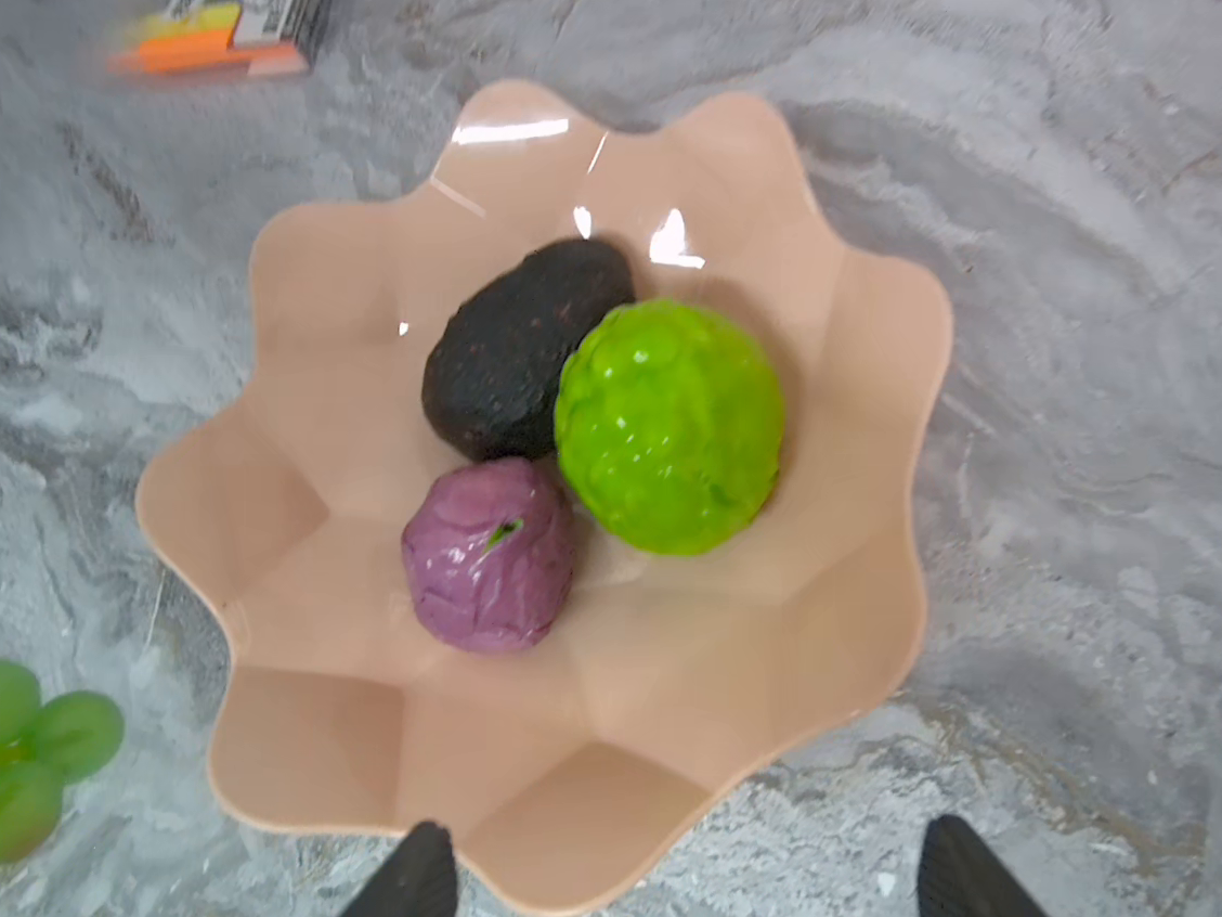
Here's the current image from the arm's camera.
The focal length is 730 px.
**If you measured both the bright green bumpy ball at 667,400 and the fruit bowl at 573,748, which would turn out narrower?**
bright green bumpy ball

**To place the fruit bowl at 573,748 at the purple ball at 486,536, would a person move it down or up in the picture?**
up

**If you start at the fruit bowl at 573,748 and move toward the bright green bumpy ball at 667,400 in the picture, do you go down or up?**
up

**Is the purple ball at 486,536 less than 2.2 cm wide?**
nope

